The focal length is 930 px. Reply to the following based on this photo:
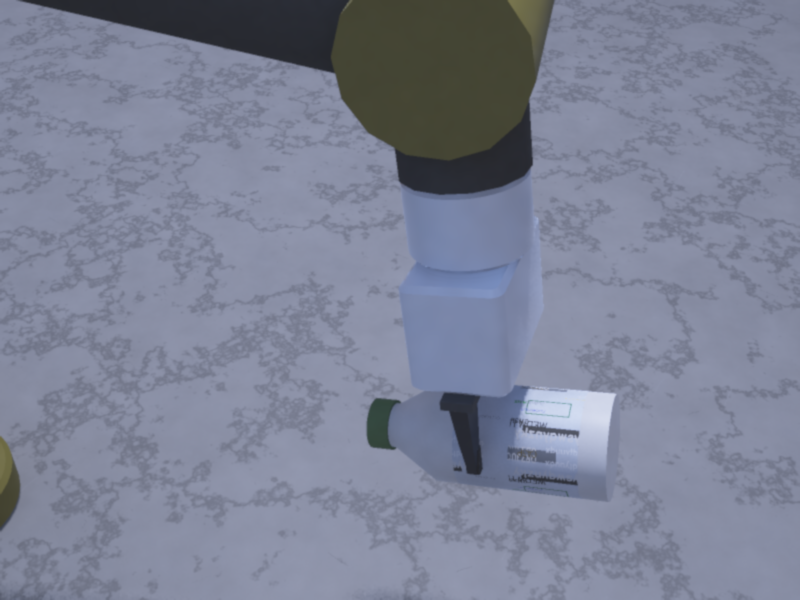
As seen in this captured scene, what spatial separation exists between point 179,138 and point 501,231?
79.5 centimetres

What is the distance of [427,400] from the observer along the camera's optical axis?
1.738 feet

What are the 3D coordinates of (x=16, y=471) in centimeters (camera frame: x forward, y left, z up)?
(72.1, 29.8, -13.3)

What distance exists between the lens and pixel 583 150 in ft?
3.809

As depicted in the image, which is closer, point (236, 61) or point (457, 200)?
point (457, 200)

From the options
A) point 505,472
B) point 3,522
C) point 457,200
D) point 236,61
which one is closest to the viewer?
point 457,200

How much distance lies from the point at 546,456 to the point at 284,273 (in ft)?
1.661

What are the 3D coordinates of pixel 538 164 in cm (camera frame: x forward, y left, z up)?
(113.1, -16.9, 16.5)

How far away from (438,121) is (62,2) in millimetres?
177

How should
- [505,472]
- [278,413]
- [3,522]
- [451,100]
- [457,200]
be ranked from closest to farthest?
[451,100] → [457,200] → [505,472] → [3,522] → [278,413]

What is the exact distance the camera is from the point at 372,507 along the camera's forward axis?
0.726 meters

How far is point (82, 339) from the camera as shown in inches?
33.98

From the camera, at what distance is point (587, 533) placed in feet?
2.342

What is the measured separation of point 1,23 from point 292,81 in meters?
0.477

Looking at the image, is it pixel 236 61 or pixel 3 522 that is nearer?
pixel 3 522

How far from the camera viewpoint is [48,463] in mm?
749

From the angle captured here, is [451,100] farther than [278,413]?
No

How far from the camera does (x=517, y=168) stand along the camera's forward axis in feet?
1.427

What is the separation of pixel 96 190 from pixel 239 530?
0.512m

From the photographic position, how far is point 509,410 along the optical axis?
1.670ft

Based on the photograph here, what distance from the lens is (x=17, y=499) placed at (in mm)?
715

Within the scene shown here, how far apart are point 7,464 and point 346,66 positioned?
18.46 inches

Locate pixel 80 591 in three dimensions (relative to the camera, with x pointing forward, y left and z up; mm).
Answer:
(660, 227, -207)
